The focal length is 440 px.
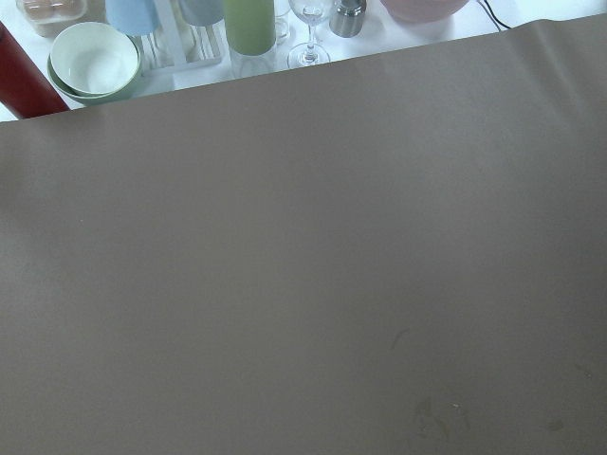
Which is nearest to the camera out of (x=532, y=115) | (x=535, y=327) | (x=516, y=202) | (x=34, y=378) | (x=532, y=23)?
(x=34, y=378)

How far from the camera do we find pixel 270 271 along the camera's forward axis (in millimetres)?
510

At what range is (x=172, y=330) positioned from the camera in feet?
1.588

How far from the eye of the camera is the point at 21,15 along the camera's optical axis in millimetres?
703

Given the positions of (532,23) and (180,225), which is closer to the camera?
(180,225)

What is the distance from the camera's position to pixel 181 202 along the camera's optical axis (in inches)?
20.94

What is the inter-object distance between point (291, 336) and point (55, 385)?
252mm

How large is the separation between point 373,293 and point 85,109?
1.412ft

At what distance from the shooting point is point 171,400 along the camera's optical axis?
46.2 cm

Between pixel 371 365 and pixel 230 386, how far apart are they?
0.153m

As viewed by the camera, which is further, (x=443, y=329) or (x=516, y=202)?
(x=516, y=202)

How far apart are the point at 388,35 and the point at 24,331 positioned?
66.5cm

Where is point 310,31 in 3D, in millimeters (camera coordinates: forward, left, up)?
(706, -11, 318)

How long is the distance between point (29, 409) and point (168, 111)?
0.374m

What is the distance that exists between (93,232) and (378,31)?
21.20 inches

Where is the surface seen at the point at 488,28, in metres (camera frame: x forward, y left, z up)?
(0.745, -0.313, 0.341)

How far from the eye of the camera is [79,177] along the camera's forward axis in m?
0.536

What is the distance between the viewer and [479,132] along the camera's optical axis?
1.908 feet

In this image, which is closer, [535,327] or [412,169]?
[535,327]

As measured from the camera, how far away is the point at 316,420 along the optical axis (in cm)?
46.2

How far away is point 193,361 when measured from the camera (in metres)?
0.475

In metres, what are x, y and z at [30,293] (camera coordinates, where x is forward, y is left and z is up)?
(0.490, 0.304, -0.071)

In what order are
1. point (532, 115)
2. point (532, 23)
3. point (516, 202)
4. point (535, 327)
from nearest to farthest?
point (535, 327) < point (516, 202) < point (532, 115) < point (532, 23)
